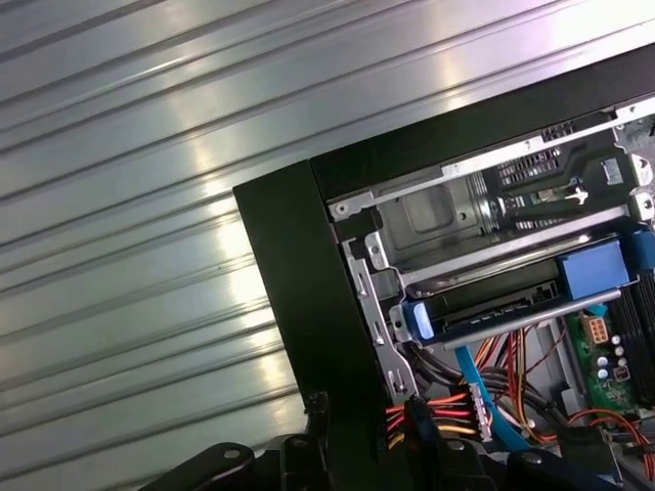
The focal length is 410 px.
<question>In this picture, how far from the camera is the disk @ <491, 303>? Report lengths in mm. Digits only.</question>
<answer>187</answer>
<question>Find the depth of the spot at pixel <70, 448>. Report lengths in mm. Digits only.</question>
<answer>359</answer>
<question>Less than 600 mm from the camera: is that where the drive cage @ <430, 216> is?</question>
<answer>yes</answer>
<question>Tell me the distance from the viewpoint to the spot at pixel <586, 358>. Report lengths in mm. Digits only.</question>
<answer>319</answer>
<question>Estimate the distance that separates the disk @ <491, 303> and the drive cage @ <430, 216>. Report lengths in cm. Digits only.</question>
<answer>15.7</answer>
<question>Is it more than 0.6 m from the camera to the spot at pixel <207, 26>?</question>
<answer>no</answer>
